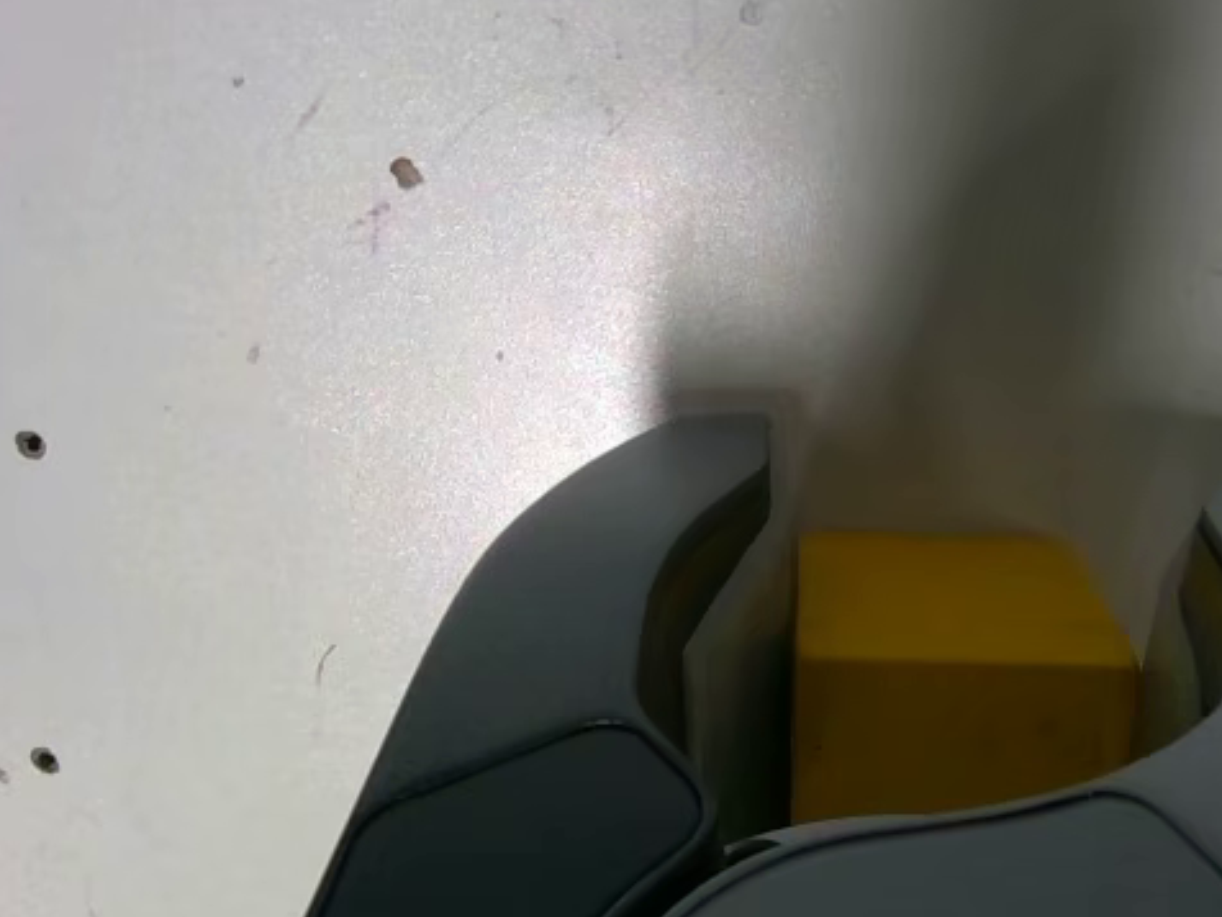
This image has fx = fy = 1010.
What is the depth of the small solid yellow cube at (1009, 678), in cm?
11.6
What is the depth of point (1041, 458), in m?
0.145
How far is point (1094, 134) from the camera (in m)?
0.129
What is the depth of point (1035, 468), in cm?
14.6
